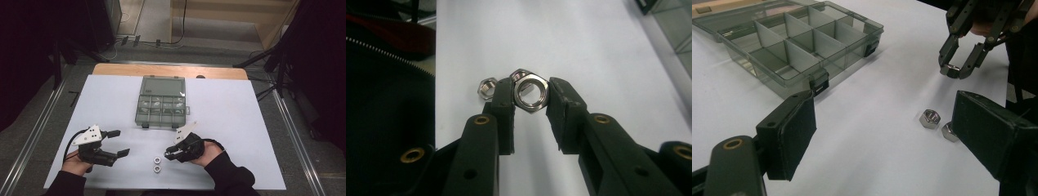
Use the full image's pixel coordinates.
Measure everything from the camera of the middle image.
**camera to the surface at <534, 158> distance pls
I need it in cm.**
14.3

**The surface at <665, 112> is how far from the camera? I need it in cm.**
13.9

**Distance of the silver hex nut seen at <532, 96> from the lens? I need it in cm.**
16.2

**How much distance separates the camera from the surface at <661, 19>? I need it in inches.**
6.4

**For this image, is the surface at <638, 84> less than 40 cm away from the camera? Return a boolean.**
True

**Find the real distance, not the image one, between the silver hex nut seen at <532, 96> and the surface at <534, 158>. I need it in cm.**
5.3

